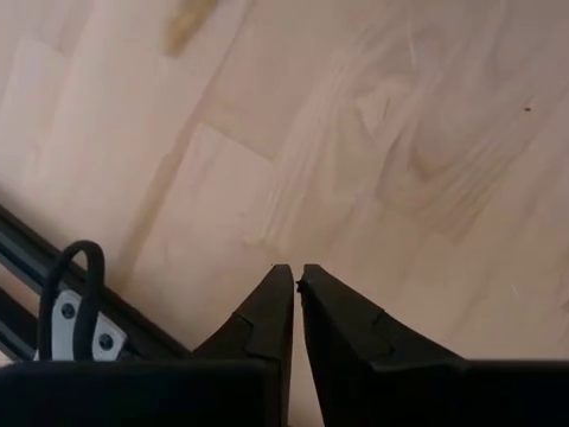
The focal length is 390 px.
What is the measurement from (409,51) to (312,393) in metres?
0.171

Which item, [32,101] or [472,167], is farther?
[32,101]

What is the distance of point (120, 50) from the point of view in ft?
0.699

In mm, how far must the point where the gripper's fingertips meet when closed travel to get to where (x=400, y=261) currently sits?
88

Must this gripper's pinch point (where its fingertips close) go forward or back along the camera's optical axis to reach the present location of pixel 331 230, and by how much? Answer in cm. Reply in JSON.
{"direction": "forward", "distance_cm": 7.9}

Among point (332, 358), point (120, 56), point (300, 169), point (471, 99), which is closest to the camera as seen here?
point (332, 358)

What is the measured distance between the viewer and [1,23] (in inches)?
9.32

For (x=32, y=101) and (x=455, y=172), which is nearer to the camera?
(x=455, y=172)

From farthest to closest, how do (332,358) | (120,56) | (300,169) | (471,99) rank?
(120,56)
(300,169)
(471,99)
(332,358)

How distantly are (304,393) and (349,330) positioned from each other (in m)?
0.152

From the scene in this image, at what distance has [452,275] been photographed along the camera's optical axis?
176 millimetres

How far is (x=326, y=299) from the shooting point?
0.081m

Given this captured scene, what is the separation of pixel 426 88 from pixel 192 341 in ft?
0.581

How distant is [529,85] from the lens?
6.36 inches

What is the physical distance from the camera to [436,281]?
0.178m

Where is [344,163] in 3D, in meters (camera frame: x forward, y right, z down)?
(0.184, 0.028, -0.024)

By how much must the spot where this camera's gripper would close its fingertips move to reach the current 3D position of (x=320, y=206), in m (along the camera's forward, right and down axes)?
(0.080, 0.015, -0.023)

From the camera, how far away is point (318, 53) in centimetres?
18.3

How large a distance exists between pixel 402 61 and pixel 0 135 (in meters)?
0.255

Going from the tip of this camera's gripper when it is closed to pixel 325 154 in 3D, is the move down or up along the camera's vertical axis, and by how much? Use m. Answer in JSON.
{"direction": "up", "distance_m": 0.048}

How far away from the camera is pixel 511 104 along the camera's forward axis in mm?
164

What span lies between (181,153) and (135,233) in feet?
0.184

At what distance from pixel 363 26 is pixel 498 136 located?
2.98 inches

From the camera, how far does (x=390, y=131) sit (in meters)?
0.177

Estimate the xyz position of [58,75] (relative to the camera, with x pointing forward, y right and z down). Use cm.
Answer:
(22.7, -14.0, -8.6)

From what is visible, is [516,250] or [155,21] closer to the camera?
[516,250]

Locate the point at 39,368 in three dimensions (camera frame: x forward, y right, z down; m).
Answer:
(0.032, -0.022, 0.014)
